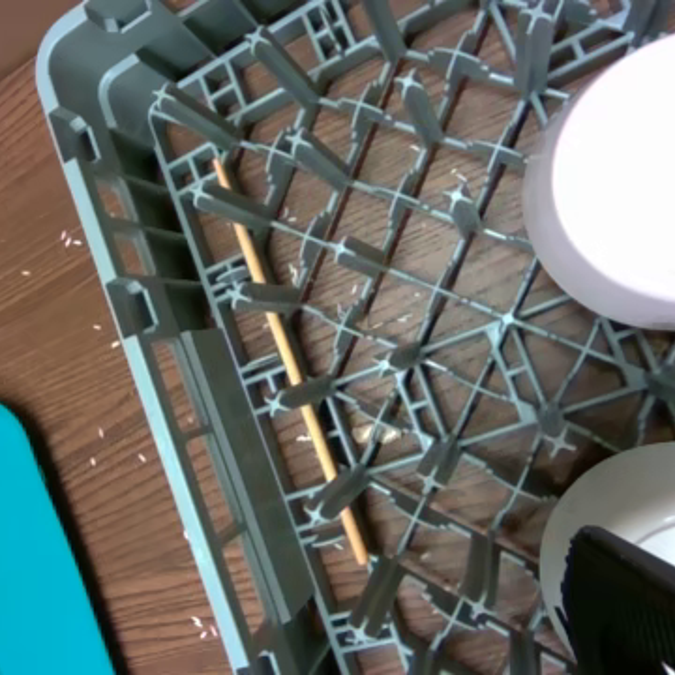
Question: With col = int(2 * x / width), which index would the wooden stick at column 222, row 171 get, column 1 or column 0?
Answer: Column 0.

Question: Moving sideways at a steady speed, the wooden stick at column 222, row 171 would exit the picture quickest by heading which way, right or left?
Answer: Left.

